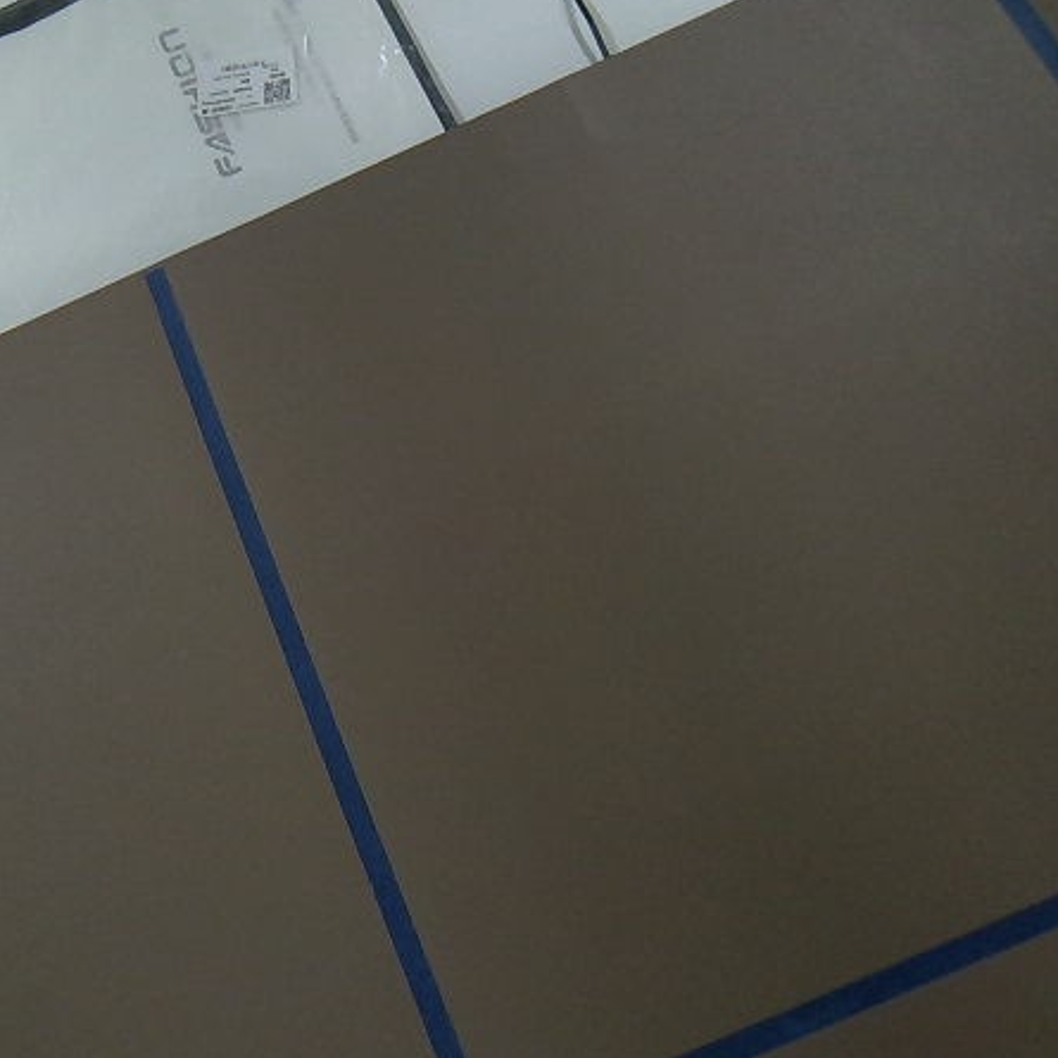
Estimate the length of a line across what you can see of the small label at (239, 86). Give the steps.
Real size ≈ 5.8 cm
Edges: (201, 90), (296, 82)
Size in pixels = √((296 - 201)² + (90 - 82)²) = 95 px
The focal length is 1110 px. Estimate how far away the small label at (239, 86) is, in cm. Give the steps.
Distance = focal length × real size / size in pixels = 1110 × 5.8 / 95 = 67.8 cm
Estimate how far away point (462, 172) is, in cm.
50.7
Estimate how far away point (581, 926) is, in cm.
41.7
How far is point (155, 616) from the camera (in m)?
0.474
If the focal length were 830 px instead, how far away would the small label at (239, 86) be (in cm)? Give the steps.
Distance = focal length × real size / size in pixels = 830 × 5.8 / 95 = 50.7 cm
